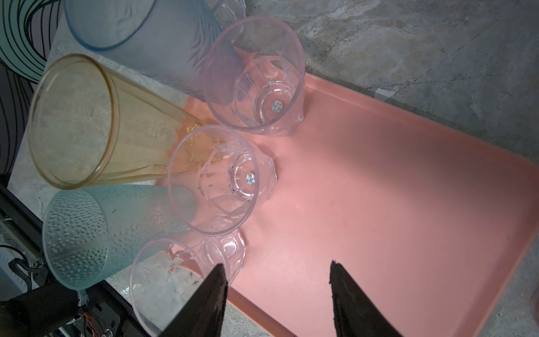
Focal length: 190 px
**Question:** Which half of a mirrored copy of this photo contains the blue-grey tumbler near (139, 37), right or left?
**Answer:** right

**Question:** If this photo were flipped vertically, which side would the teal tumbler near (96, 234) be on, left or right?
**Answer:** left

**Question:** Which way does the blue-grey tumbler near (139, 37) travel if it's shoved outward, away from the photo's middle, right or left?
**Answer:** left

